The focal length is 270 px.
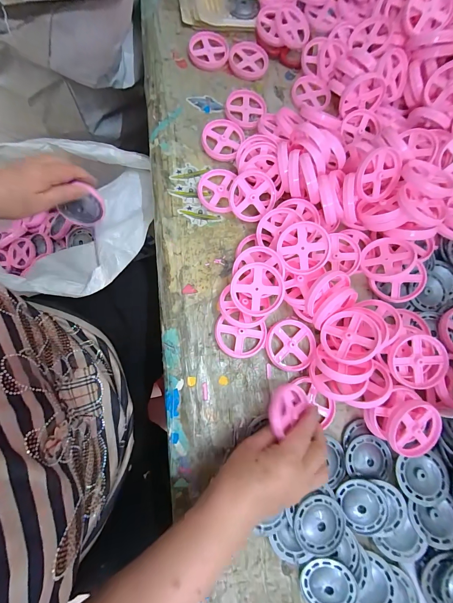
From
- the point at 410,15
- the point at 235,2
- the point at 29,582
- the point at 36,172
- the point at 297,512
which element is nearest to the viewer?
the point at 29,582

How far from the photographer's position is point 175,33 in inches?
17.91

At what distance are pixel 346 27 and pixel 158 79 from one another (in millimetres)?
339

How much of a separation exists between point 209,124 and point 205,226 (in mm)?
164

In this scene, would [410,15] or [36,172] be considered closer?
[36,172]

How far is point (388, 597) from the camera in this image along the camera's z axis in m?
0.282

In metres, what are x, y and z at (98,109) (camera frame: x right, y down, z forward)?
(-0.245, -0.368, 0.513)

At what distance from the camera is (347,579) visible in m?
0.281

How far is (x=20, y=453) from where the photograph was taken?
6.85 inches

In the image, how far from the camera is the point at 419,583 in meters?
0.290

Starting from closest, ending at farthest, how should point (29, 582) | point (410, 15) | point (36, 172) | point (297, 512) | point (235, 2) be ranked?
point (29, 582) < point (297, 512) < point (36, 172) < point (410, 15) < point (235, 2)

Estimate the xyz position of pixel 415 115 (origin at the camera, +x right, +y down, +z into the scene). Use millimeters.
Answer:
(301, -295, 424)

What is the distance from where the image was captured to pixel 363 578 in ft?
0.941

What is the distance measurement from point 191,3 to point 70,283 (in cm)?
50.3

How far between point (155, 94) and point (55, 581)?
0.562 m

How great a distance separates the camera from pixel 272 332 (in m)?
0.341

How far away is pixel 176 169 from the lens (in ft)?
1.291

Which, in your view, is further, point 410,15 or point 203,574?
point 410,15

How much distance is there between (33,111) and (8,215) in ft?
1.012

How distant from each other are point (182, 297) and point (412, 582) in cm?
40.9

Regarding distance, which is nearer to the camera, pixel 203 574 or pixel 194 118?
pixel 203 574

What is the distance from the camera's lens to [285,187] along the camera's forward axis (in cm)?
37.3

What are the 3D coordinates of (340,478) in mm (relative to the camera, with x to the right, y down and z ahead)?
(134, 208, 313)
